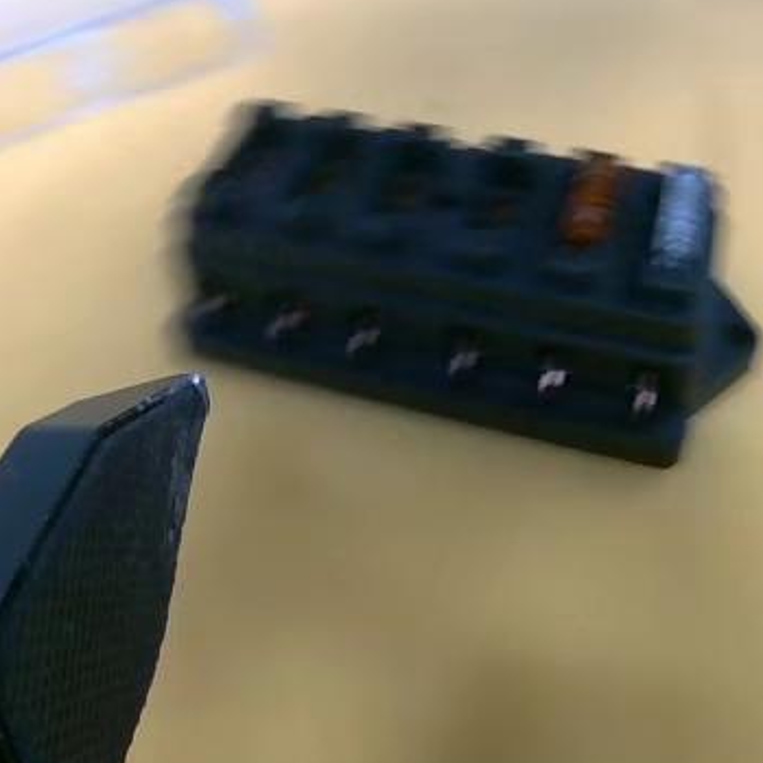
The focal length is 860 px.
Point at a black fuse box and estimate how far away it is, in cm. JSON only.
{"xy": [506, 285], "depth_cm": 13.9}
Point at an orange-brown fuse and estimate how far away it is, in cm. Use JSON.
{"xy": [587, 219], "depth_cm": 14.4}
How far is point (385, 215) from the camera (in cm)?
15.0
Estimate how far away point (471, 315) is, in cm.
14.4
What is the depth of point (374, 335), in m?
0.153
